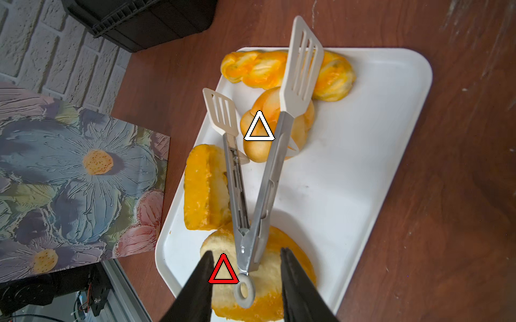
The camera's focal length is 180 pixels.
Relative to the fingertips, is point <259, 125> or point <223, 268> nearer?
Point <223, 268>
